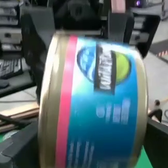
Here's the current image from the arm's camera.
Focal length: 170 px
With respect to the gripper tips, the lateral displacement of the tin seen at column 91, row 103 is 6 millimetres left.
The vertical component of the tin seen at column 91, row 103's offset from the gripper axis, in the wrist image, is 25 millimetres up.
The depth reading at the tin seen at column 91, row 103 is 77 millimetres.
